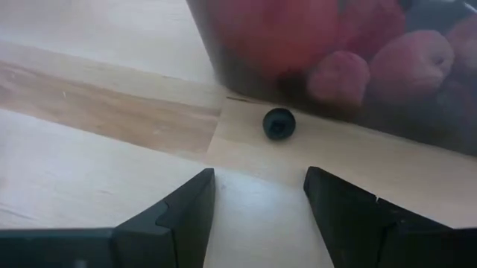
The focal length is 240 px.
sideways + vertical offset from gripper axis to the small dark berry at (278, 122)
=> 7 mm right, 22 mm up
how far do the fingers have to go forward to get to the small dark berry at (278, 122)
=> 8 mm
